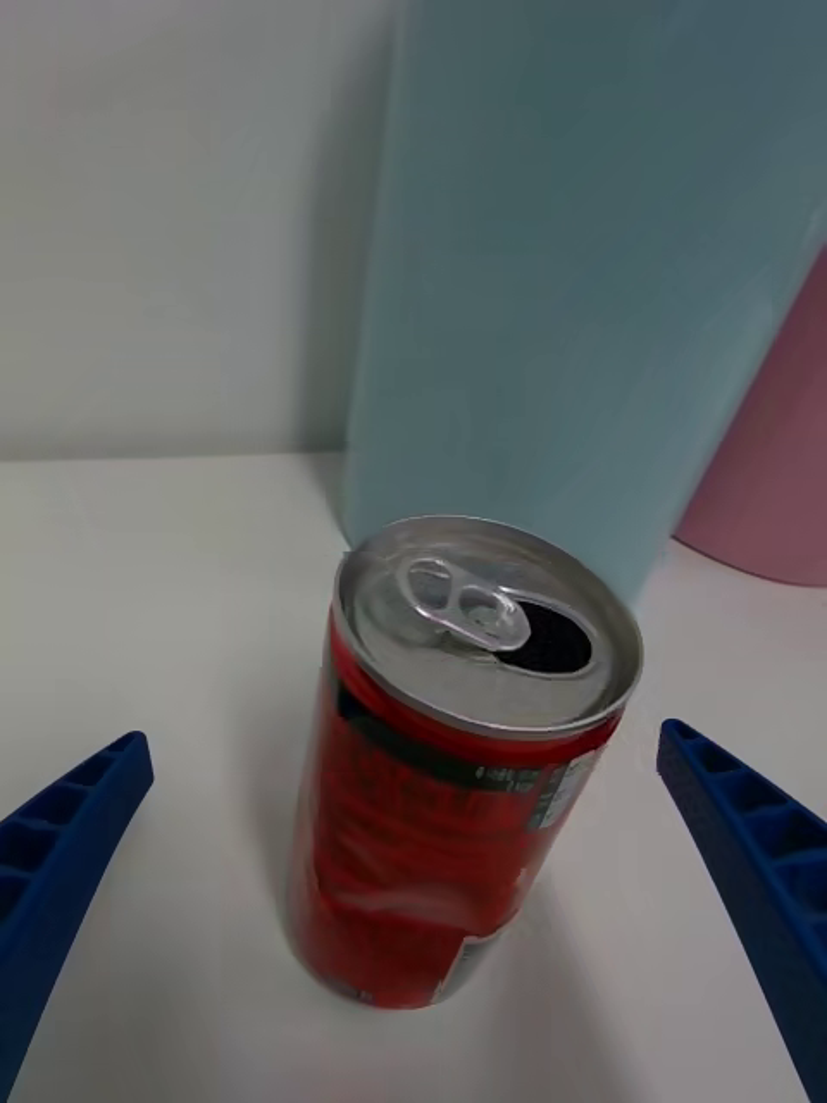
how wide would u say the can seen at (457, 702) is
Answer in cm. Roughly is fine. 5 centimeters.
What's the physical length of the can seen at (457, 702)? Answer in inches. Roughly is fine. 4 inches.
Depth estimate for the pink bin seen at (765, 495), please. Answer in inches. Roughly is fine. 12 inches.
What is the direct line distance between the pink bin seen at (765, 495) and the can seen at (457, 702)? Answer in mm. 276 millimeters.
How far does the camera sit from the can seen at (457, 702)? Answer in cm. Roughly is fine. 10 centimeters.
